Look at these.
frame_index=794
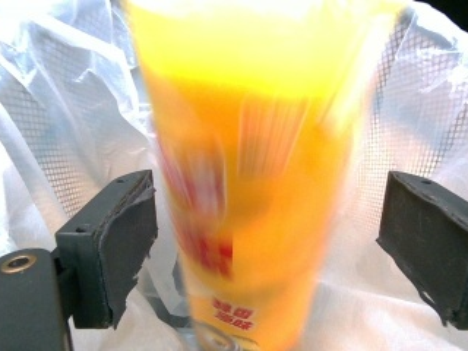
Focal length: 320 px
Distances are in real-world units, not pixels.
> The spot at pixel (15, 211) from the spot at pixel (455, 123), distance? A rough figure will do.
194 mm.
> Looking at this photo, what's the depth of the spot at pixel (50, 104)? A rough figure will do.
151 mm.
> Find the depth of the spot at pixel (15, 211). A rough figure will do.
116 mm.
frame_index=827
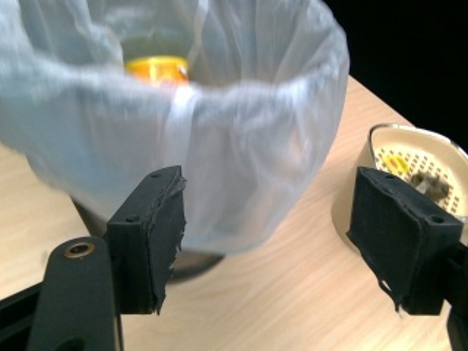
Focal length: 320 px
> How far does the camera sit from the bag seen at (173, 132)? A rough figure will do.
147 mm.
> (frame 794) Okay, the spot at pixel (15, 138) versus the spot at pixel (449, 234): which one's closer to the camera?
The spot at pixel (449, 234).
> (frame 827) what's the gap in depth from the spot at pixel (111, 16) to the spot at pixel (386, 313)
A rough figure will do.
96 mm.
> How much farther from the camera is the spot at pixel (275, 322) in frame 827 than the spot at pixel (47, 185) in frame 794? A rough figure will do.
204 mm.
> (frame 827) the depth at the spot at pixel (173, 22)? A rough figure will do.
309 mm.
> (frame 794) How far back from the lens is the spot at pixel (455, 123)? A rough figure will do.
151 mm.
